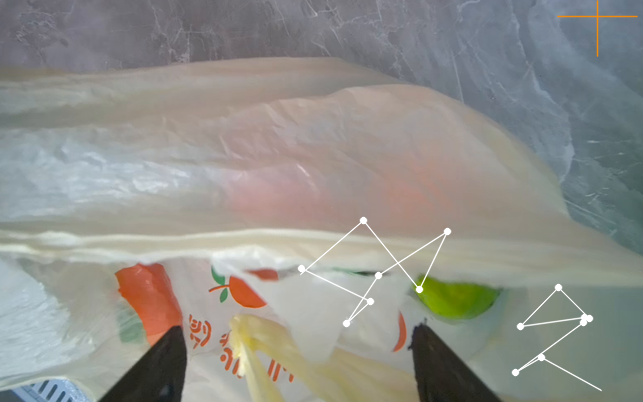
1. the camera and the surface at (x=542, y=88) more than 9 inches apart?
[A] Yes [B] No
A
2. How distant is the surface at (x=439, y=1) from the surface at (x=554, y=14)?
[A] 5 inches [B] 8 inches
A
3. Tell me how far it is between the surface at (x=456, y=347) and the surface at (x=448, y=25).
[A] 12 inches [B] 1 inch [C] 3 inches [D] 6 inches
A
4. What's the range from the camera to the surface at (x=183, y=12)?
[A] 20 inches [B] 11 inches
B
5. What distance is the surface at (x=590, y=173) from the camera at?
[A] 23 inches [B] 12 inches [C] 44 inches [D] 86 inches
B
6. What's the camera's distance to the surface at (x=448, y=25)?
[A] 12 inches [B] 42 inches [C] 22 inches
A
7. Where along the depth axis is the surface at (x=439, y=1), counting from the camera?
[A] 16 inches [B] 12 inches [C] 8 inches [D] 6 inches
B
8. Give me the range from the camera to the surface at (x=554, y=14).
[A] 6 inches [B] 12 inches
B
